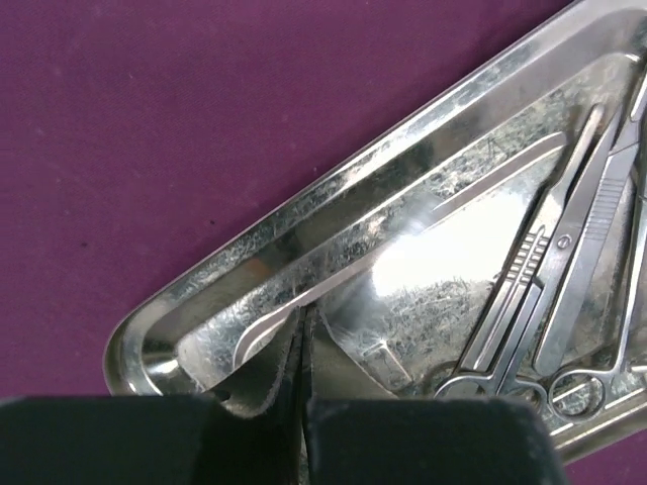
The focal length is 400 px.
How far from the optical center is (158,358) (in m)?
0.151

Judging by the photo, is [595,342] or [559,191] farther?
[595,342]

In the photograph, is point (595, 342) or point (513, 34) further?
point (595, 342)

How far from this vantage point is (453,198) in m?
0.137

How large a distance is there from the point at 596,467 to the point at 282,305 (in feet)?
0.567

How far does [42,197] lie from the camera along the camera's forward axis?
0.442 feet

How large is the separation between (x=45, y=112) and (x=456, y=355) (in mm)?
167

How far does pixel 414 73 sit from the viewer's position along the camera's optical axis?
0.123 metres

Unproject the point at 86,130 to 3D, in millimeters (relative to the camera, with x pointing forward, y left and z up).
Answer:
(127, 79, 37)

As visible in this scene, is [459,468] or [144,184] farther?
[144,184]

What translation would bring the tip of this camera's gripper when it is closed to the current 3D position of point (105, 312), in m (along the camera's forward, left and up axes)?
(0.003, 0.078, -0.001)

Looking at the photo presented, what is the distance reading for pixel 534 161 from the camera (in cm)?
13.3

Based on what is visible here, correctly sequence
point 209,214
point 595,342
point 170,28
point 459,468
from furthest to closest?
point 595,342 → point 209,214 → point 170,28 → point 459,468

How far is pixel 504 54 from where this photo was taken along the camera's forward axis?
12.0 cm

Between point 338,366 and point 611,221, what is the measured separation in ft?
0.384

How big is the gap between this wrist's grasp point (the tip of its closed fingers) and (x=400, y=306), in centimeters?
3.5

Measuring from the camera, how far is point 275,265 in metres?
0.144

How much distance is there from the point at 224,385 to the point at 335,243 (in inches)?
2.89

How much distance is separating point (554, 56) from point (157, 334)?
0.166 m

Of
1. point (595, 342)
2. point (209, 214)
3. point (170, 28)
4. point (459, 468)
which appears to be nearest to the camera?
point (459, 468)

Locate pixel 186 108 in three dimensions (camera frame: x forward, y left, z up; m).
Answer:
(0.125, 0.046, 0.044)

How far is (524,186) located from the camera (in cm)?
13.6

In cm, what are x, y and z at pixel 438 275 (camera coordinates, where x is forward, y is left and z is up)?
(14.6, -4.0, -1.1)

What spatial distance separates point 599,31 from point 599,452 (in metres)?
0.182

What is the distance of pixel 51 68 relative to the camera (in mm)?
120

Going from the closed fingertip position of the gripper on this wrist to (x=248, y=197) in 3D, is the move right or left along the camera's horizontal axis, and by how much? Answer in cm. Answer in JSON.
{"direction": "left", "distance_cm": 2.0}

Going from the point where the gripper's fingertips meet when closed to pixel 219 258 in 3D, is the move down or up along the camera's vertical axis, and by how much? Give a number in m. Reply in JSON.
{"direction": "up", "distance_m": 0.020}
